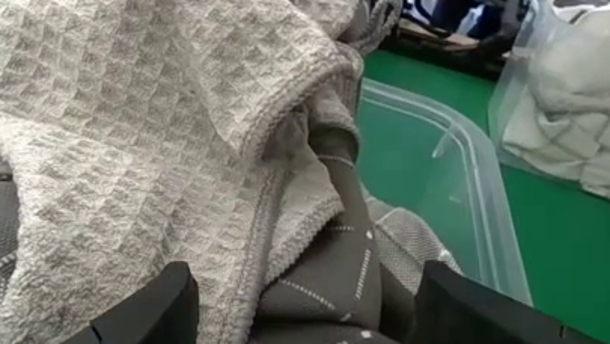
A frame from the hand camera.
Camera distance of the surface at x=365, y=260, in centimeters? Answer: 15.9cm, roughly.
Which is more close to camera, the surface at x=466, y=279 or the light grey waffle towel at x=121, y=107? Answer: The surface at x=466, y=279, it seems.
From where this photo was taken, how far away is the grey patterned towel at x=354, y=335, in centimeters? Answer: The depth is 14.1cm.
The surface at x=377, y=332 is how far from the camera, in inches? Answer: Its depth is about 5.8in.
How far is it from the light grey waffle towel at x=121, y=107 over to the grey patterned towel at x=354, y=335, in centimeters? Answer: ~9.9cm
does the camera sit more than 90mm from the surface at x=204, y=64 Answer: yes
